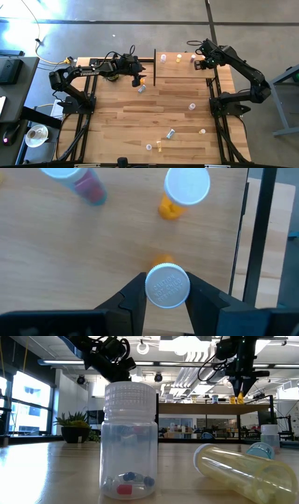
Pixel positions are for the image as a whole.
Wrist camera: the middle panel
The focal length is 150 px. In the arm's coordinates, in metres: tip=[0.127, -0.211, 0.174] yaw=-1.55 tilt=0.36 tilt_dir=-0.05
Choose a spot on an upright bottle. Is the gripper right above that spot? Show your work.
Upright bottle: at (167, 286)
Spot straight below the gripper: (166, 277)
Gap right in the image ≈ -0.001 m
Gap up in the image ≈ -0.002 m
Image right, in the arm's axes = (cos(yaw), sin(yaw)) = (cos(-1.55), sin(-1.55)) = (0.021, -1.000)
Image up, in the arm's axes = (-sin(yaw), cos(yaw)) = (1.000, 0.021)
Move = gap right × image right + gap up × image up = -0.001 × (0.021, -1.000) + (-0.002) × (1.000, 0.021) = (-0.002, 0.001) m
Goal = tip + move = (0.127, -0.211) + (-0.002, 0.001) = (0.125, -0.210) m
Length of the move = √((-0.002)² + 0.001²) = 0.002 m
Lined up (within 0.02 m)? 0.002 < 0.02, so yes
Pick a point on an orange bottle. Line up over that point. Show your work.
Orange bottle: at (180, 193)
Spot straight below the gripper: (166, 277)
Gap right in the image ≈ 0.005 m
Gap up in the image ≈ 0.052 m
Image right, in the arm's axes = (cos(yaw), sin(yaw)) = (cos(-1.55), sin(-1.55)) = (0.021, -1.000)
Image up, in the arm's axes = (-sin(yaw), cos(yaw)) = (1.000, 0.021)
Move = gap right × image right + gap up × image up = 0.005 × (0.021, -1.000) + 0.052 × (1.000, 0.021) = (0.052, -0.004) m
Goal = tip + move = (0.127, -0.211) + (0.052, -0.004) = (0.179, -0.215) m
Length of the move = √(0.052² + (-0.004)²) = 0.052 m
Lined up to begin with (within 0.02 m)? 0.052 ≥ 0.02, so no
